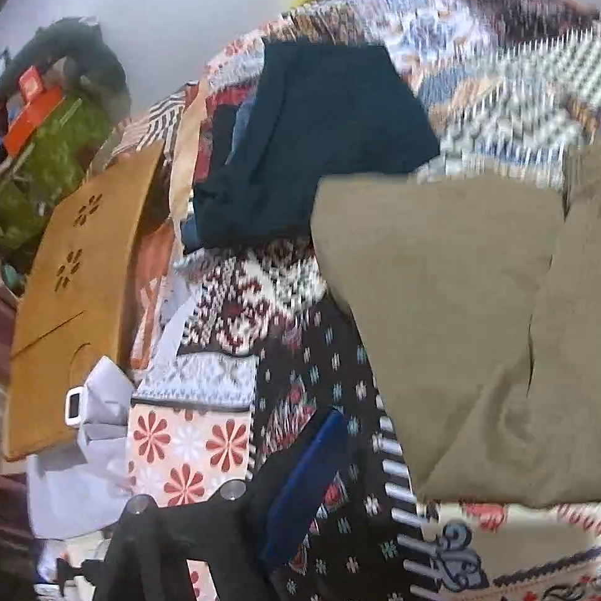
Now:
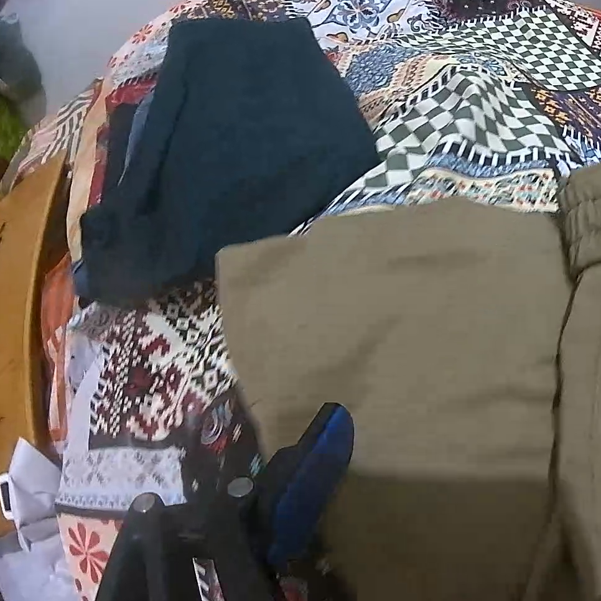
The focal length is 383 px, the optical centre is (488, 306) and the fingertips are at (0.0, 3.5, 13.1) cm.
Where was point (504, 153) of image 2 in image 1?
[536, 148]
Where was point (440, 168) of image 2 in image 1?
[484, 159]
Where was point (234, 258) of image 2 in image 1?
[332, 189]
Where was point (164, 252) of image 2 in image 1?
[265, 213]
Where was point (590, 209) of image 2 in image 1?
[578, 166]
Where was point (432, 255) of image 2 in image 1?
[467, 200]
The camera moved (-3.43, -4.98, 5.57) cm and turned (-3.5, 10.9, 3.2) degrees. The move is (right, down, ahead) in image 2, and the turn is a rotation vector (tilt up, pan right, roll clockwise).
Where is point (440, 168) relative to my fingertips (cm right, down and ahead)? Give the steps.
Same point in image 1: (484, 159)
Lens distortion: small
With the camera's turn undone = (484, 159) rotated by (3.5, -10.9, -3.2) degrees = (400, 130)
Parallax in x = 400 - 440 = -40 px
Pixels from centre = 400 - 488 = -88 px
Depth = (focal length * move right - pixels from centre * move ahead) / parallax = (383 * (-3.43) - (-88) * 5.57) / (-40) = (-1313.69 - (-490.16)) / (-40) = -823.53 / (-40) = 20.6 cm
Right of the camera ≈ -2.7 cm
Down from the camera ≈ -7.8 cm
Offset = (right, down, depth) - fingertips = (-2.7, -7.8, 20.6) - (0.0, 3.5, 13.1) = (-2.7, -11.3, 7.5) cm
Would closing now pinch that exact spot? no
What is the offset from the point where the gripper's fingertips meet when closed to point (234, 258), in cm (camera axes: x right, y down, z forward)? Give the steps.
Same point in image 1: (332, 189)
Lens distortion: too large to triangulate
Estimated depth ≈ 12.4 cm
Right of the camera ≈ -9.9 cm
Down from the camera ≈ -1.9 cm
Offset = (right, down, depth) - fingertips = (-9.9, -1.9, 12.4) - (0.0, 3.5, 13.1) = (-9.9, -5.4, -0.7) cm
Would closing now pinch that exact spot? no
